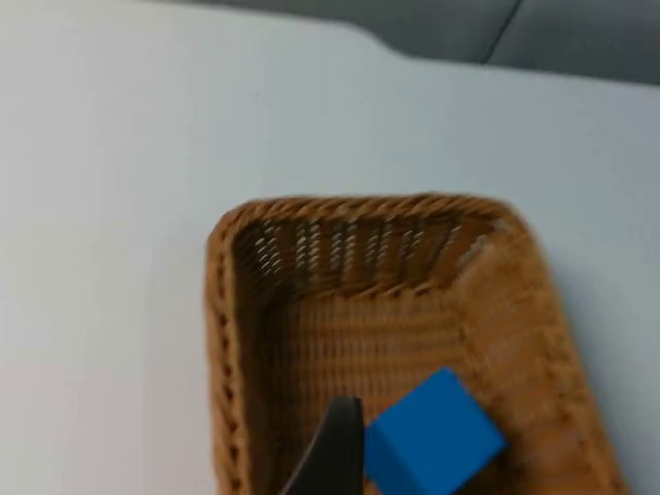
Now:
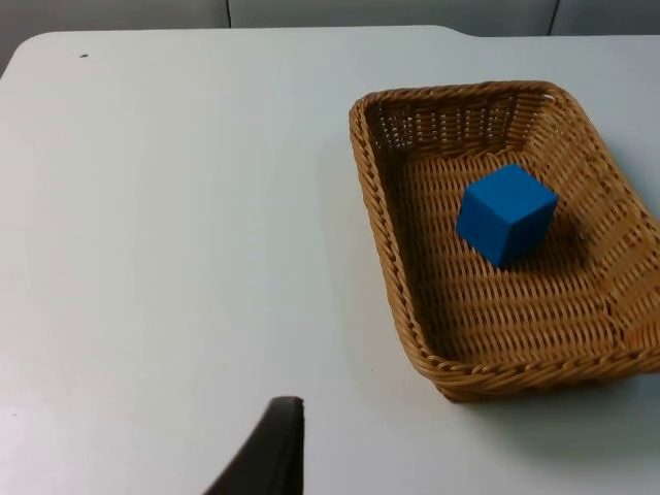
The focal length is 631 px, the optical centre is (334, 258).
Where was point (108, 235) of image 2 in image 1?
out of view
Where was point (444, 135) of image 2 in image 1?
[349, 262]
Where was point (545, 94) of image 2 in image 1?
[496, 222]
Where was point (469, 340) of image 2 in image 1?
out of view
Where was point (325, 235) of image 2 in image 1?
[156, 439]
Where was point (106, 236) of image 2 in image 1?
out of view
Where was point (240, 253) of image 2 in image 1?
[7, 480]
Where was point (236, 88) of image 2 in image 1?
[32, 124]
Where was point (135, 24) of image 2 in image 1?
out of view
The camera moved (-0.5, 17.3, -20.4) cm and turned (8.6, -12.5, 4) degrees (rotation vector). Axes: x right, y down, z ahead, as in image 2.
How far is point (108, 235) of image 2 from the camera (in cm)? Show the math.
In image 1: out of view, so can't triangulate
Depth ≈ 54.3 cm
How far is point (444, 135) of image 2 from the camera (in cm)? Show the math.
In image 1: (349, 262)
Lens distortion: small
With the camera's turn undone = (349, 262) rotated by (-8.6, 12.5, -4) degrees = (495, 353)
Shift in y = 353 - 135 = 218 px
Pixels from centre = 353 - 258 = 95 px
Depth = (focal length × move down - pixels from centre × move ahead) / shift = (631 × 17.3 - 95 × (-20.4)) / 218 = (10916.3 - (-1938)) / 218 = 12854.3 / 218 = 59.0 cm
